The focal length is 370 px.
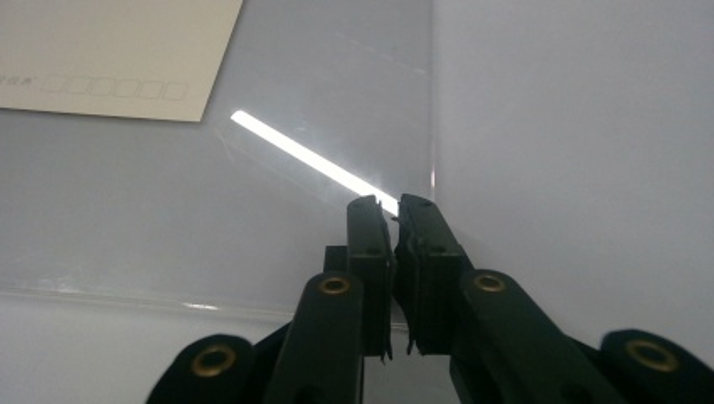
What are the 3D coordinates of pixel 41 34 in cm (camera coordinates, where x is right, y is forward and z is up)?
(-14.6, 16.8, 7.7)

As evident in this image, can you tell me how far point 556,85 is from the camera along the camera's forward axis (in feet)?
0.50

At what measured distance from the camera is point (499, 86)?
0.501ft

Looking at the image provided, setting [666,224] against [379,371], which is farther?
[666,224]

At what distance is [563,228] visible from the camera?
12.6cm

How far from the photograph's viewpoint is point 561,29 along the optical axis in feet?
0.55

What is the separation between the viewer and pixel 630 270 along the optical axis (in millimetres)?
120

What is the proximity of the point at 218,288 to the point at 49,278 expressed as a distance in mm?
57

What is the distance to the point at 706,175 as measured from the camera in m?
0.13

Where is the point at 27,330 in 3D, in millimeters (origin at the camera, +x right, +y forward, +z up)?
(-102, 113, -40)

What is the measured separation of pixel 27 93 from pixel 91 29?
41mm

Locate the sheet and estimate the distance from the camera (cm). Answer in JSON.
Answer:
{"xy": [337, 83], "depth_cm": 15.4}

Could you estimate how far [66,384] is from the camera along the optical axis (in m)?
0.11

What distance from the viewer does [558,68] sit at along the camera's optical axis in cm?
15.7

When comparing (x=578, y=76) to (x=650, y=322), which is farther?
(x=578, y=76)

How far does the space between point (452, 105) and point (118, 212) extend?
0.13m

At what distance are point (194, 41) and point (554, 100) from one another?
0.522ft
